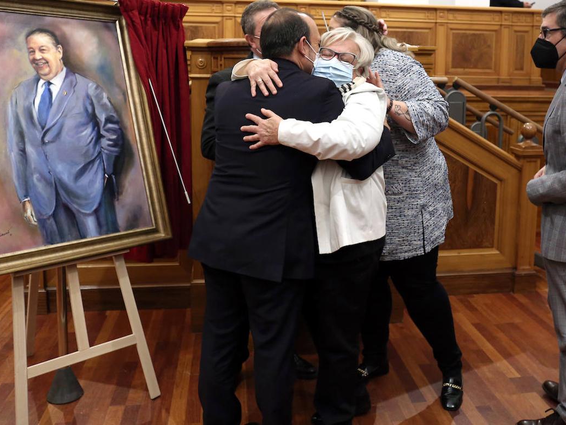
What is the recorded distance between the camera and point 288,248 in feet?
5.84

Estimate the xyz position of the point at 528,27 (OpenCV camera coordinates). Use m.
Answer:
(2.71, -2.05, 7.07)

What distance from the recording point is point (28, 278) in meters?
3.55

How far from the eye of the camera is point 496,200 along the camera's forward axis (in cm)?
359

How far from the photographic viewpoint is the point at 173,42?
299cm

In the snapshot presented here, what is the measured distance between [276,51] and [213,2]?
4.93m

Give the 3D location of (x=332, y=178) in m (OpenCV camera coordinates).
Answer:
(0.14, -0.10, 1.82)

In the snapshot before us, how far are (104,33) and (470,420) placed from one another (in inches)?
76.5

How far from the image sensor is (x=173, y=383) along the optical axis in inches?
100

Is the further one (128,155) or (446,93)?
(446,93)

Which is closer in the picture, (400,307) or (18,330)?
(18,330)

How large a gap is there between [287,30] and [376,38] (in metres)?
0.53

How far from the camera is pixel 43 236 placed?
6.87 ft

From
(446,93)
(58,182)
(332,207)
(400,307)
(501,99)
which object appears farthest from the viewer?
(501,99)

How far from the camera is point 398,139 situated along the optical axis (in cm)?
218

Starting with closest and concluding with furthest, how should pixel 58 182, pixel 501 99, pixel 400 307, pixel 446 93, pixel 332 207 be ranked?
pixel 332 207 < pixel 58 182 < pixel 400 307 < pixel 446 93 < pixel 501 99

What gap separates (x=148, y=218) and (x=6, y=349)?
108 cm

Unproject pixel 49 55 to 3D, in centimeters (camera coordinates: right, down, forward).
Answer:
(-80, -54, 214)

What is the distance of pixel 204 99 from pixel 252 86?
3.95 feet

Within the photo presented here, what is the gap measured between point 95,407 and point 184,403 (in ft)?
1.09

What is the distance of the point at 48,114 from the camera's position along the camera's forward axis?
6.95 feet

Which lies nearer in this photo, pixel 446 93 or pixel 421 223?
pixel 421 223

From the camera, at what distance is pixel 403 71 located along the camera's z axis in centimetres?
216
